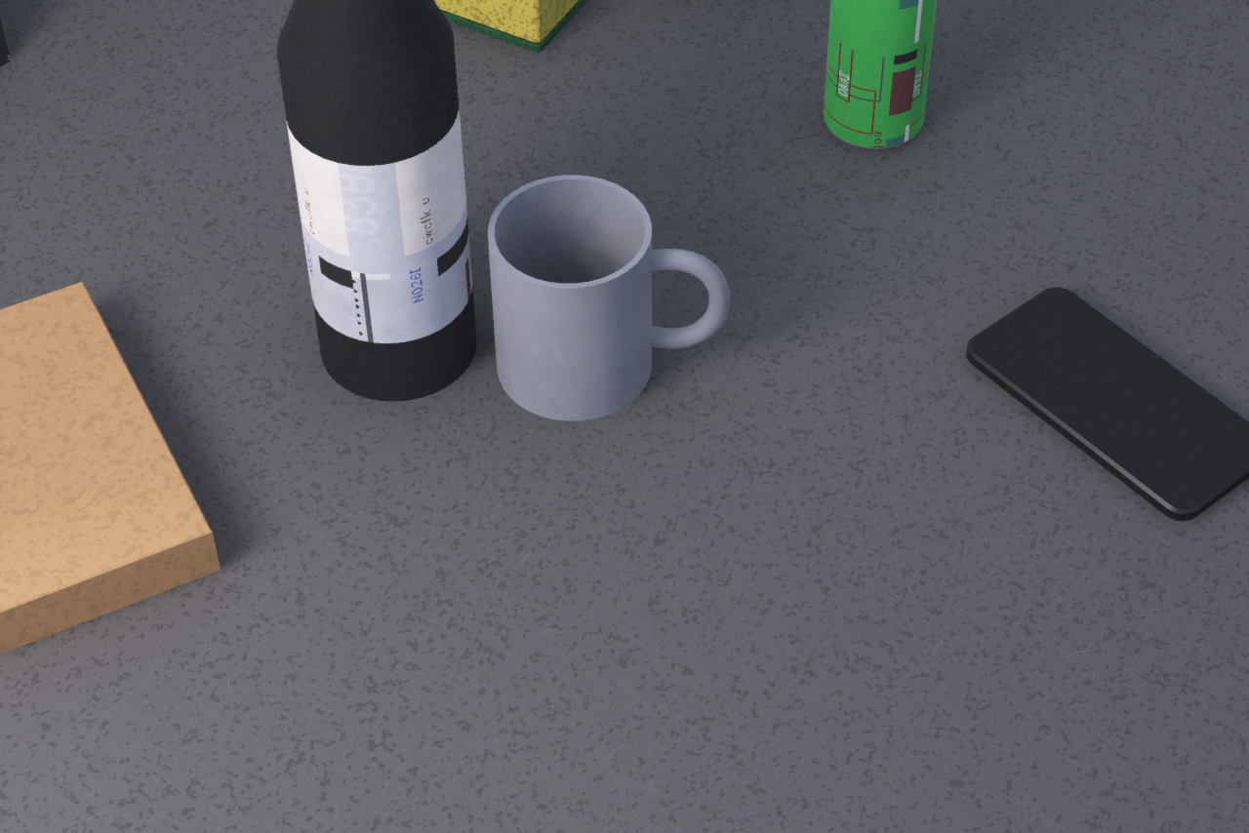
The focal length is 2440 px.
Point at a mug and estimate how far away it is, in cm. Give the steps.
Pixel: (585, 324)
Edges: (504, 198), (649, 375)
Apparent span = √((649 − 504)² + (375 − 198)²) = 229 px
Real span ≈ 11.0 cm
Distance from the camera = focal length × real span / apparent span = 2440 × 11.0 / 229 = 117.2 cm
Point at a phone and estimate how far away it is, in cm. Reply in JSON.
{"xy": [1116, 402], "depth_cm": 114.4}
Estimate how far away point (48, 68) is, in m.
1.325
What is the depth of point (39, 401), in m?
1.122
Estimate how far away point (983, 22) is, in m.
1.345
